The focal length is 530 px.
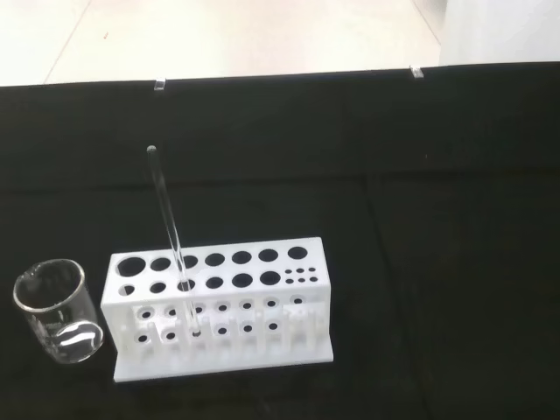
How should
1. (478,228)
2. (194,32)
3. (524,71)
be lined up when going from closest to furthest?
(478,228), (524,71), (194,32)

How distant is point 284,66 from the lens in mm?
2124

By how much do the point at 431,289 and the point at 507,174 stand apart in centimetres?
27.5

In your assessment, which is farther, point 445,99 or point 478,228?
point 445,99

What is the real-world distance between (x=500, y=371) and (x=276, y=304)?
24.4 centimetres

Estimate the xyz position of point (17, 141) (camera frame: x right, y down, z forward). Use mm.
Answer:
(-445, -117, 906)

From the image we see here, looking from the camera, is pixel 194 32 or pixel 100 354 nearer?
pixel 100 354

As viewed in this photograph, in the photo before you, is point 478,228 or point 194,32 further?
point 194,32

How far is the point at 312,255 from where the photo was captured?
566 mm

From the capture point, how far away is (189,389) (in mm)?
553

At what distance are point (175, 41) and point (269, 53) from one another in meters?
0.422

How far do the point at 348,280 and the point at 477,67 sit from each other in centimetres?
63.6

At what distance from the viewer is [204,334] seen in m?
0.578

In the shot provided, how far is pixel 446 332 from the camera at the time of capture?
1.970 feet

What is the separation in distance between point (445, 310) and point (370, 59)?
1706 millimetres

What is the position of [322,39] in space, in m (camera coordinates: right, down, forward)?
(0.170, -0.736, 2.306)

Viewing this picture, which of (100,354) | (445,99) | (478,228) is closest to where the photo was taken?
(100,354)

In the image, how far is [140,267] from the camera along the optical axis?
1.937 feet

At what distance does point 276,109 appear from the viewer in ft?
3.181

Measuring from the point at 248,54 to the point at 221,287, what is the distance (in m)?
1.814

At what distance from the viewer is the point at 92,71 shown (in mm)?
2091

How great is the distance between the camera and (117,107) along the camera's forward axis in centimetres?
98.5

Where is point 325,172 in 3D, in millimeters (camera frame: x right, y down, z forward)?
(67, -59, 826)
